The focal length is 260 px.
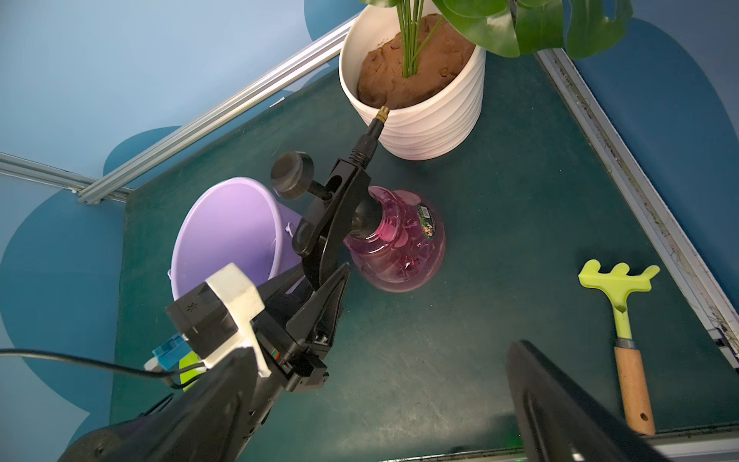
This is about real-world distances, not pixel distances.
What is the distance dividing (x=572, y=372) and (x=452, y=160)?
0.329 meters

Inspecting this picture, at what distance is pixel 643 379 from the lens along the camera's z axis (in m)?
0.299

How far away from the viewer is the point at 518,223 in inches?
15.68

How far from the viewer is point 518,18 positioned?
21.0cm

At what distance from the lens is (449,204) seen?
0.443 m

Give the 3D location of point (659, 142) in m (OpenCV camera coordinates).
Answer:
(0.380, -0.090, 0.339)

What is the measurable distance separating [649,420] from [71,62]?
1019mm

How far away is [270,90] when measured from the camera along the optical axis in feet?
1.928

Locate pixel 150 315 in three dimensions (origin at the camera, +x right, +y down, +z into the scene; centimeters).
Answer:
(-56.1, 23.7, 66.0)

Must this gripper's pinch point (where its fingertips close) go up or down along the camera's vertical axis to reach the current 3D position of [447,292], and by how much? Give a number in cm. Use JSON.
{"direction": "down", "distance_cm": 6.1}

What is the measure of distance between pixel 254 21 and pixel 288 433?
706mm

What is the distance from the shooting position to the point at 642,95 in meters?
0.343

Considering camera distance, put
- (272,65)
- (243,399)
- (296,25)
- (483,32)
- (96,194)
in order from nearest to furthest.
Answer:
(243,399)
(483,32)
(296,25)
(272,65)
(96,194)

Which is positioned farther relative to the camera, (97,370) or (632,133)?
(97,370)

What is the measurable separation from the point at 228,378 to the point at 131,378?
0.846 m

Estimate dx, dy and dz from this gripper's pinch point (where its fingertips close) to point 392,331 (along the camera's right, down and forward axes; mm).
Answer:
(37, 128, 337)

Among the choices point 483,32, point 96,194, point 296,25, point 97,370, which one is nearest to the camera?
point 483,32

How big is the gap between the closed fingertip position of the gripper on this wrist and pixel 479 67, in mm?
351

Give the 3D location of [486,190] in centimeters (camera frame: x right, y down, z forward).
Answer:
(19.1, -4.0, 42.6)

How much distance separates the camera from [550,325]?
35.6cm

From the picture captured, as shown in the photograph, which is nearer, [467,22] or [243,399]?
[243,399]

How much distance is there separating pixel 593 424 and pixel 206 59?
2.313 feet

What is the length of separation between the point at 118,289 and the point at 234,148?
511 millimetres

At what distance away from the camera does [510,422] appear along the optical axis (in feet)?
1.145

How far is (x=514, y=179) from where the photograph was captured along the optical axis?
16.32 inches

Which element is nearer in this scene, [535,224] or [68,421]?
[535,224]

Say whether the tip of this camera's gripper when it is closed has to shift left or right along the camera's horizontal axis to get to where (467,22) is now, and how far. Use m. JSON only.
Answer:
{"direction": "right", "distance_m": 0.080}
